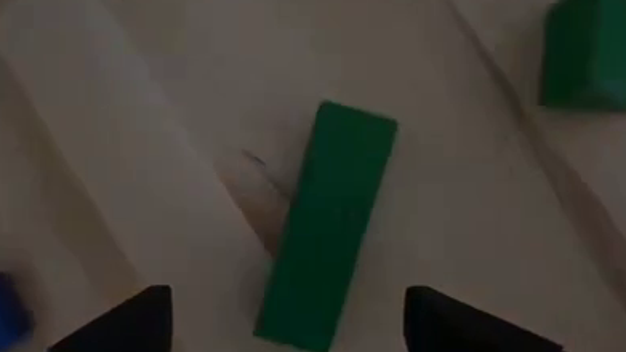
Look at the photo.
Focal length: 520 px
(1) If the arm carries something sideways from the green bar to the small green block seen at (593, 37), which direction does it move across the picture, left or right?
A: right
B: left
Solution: A
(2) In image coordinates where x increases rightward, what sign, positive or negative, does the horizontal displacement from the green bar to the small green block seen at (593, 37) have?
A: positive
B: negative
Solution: A
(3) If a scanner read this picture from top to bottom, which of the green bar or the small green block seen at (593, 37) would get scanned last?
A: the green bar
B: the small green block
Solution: A
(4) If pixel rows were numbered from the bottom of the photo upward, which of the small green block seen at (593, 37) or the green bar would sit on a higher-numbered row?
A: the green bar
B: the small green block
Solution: B
